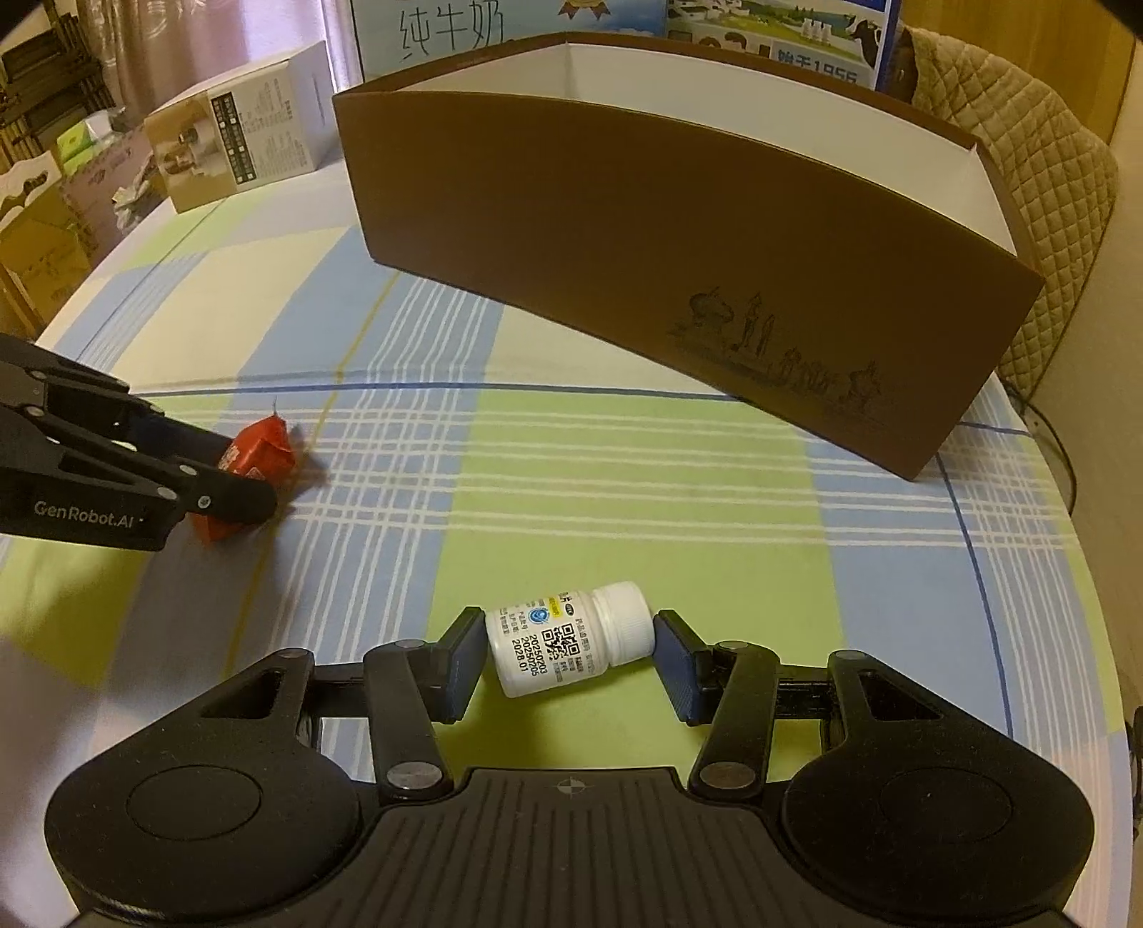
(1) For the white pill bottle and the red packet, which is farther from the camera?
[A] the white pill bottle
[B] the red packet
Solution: B
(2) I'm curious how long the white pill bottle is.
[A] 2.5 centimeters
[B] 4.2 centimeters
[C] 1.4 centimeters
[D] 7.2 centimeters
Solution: B
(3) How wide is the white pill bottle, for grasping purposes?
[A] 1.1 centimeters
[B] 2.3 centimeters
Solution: B
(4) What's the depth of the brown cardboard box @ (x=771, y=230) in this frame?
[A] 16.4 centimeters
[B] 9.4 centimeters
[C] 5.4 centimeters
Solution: A
